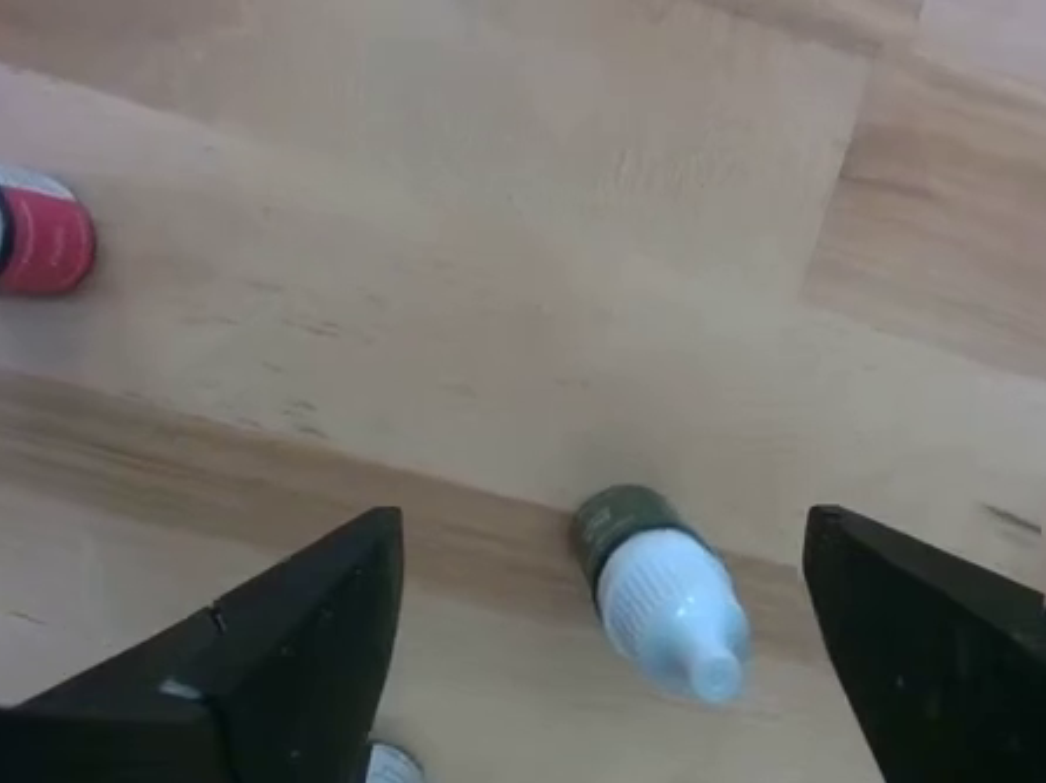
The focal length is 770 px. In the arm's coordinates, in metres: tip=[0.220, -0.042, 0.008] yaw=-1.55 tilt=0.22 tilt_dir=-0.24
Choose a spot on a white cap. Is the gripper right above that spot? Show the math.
White cap: at (671, 610)
Spot straight below the gripper: (623, 553)
Gap right in the picture ≈ 0.003 m
Gap up in the picture ≈ -0.002 m
Picture right, in the arm's axes = (cos(yaw), sin(yaw)) = (cos(-1.55), sin(-1.55)) = (0.021, -1.000)
Picture up, in the arm's axes = (-sin(yaw), cos(yaw)) = (1.000, 0.021)
Move = gap right * picture right + gap up * picture up = 0.003 * (0.021, -1.000) + (-0.002) * (1.000, 0.021) = (-0.002, -0.003) m
Goal = tip + move = (0.220, -0.042) + (-0.002, -0.003) = (0.218, -0.045) m
Distance to move = sqrt((-0.002)^2 + (-0.003)^2) = 0.004 m
Lined up (within 0.02 m)? 0.004 < 0.02, so yes
